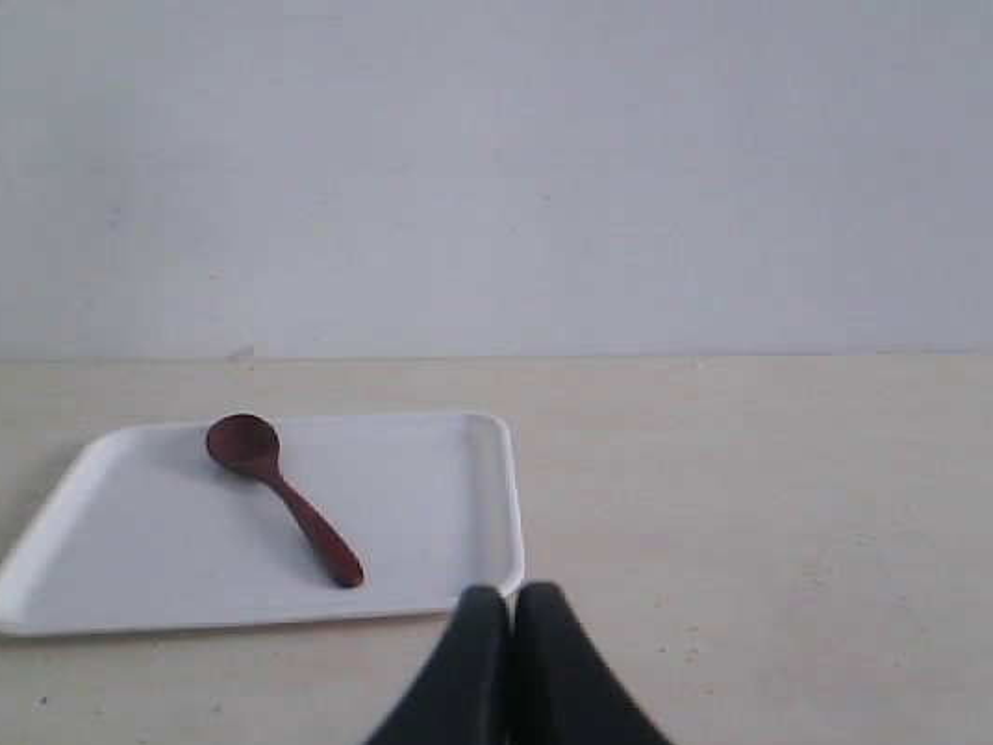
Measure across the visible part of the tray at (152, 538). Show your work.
Actual span ~ 26.0 cm
Edges: (24, 535), (517, 506)
Apparent span = sqrt((517 - 24)**2 + (535 - 506)**2) = 494 px
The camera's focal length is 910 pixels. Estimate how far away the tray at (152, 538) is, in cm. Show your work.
Distance from the camera = focal length * actual span / apparent span = 910 * 26.0 / 494 = 47.9 cm
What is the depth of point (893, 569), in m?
0.464
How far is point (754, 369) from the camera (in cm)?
67.1
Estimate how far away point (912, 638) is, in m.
0.419
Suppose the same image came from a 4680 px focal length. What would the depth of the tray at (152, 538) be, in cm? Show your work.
Distance from the camera = focal length * actual span / apparent span = 4680 * 26.0 / 494 = 246.3 cm
